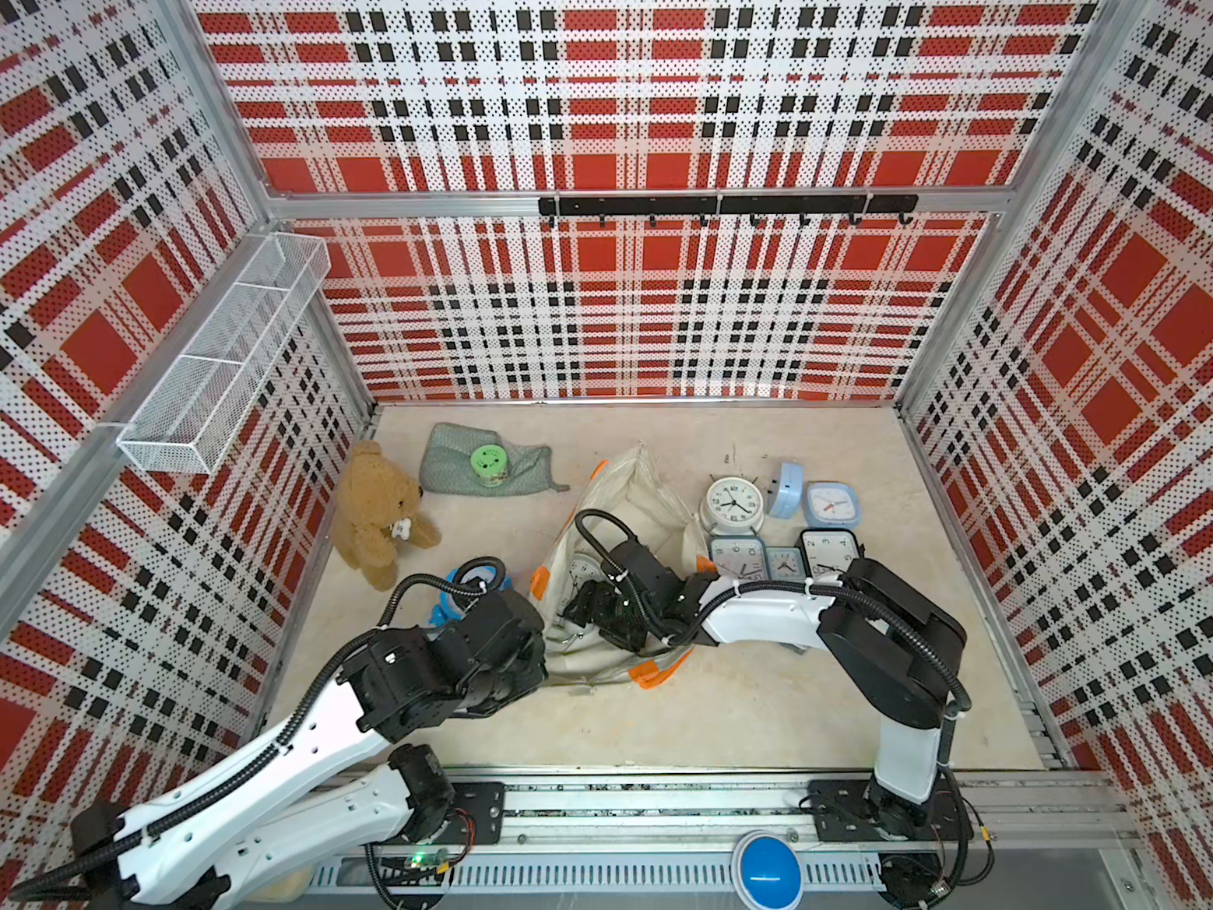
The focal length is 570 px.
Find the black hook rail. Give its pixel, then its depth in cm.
(856, 205), 90.6 cm
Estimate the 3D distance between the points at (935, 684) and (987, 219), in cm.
83.3
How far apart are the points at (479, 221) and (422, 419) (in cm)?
45.8
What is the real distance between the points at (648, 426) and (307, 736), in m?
0.882
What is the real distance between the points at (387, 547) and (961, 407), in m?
1.056
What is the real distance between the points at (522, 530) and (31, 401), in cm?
67.6
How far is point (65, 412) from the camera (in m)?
0.594
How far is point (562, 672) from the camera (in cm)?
83.7
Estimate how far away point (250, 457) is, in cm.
88.7
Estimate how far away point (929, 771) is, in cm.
58.9
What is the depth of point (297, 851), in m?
0.528
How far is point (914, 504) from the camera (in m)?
1.067
